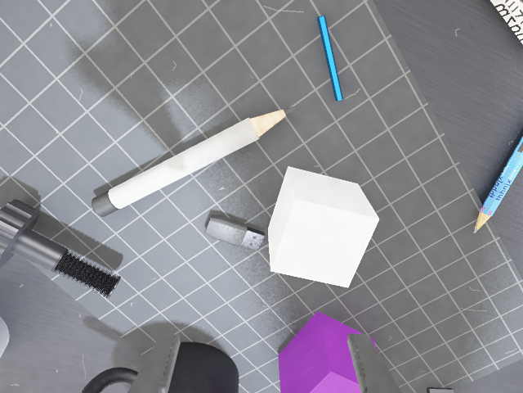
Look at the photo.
[request] Work out how far the block at (x=319, y=228) is from the camera's viewpoint. [millimetres]
[reply] 194
[request] Straight-line distance, gripper fingertips to the block at (x=319, y=359), in millimetres?
[reply] 114
[request] does the gripper need to shift right to line up with the plug at (x=234, y=232)
Write 1 for yes and 0 for no.
[reply] 0
[request] What lateral offset do the fingertips have to make up to be aligned with the pencil at (x=501, y=186), in millimetres? Positive means left.
[reply] -140
[request] Please say whether the block at (x=319, y=228) lies to the right of the robot's hand. Write 1 for yes and 0 for no.
[reply] 1
[request] Looking down the gripper's axis, how far ahead of the tips is the plug at (x=234, y=232), in millimetres?
[reply] 94
[request] Compute the distance from the fingertips to the point at (x=296, y=378). [millimetres]
[reply] 129
[request] which way to nudge the arm for the driver bit at (x=329, y=57), left or right
[reply] right
